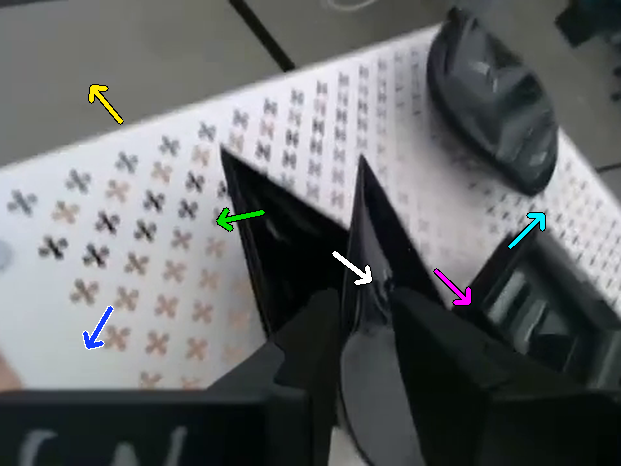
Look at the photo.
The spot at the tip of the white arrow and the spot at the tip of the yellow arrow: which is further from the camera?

The spot at the tip of the yellow arrow lies farther out.

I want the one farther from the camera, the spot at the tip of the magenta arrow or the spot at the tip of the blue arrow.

The spot at the tip of the magenta arrow lies farther out.

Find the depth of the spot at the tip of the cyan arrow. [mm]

It's roughly 226 mm from the lens.

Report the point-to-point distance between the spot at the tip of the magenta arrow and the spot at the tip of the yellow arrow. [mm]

Around 1319 mm, point to point.

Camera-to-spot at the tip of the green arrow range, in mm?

Looks like 140 mm.

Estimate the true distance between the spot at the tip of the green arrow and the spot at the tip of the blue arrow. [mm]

52 mm or so.

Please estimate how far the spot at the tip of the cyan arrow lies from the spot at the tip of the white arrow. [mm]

I'd say 164 mm.

